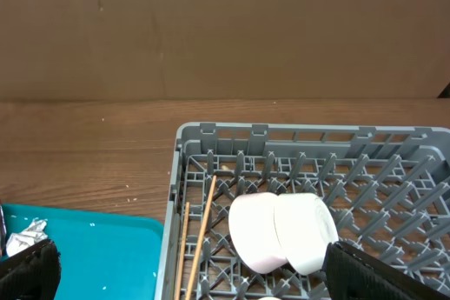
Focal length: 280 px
I need to line up with the teal tray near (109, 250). How far sideways? No need to be exact. Tell me briefly.
15 centimetres left, roughly.

Measure how far the chopstick near (191, 279) sits above or below the gripper's centerline in the wrist view. No need to be exact. Tell me briefly.
Should be 26 centimetres down.

how far do the fingers have to go forward to get to the chopstick near (191, 279)
No need to be exact. Tell me briefly.
Still 22 centimetres.

How much more must the gripper move forward for its fingers to be level with the teal tray? No need to be exact. Tell me briefly.
30 centimetres in the pointing direction.

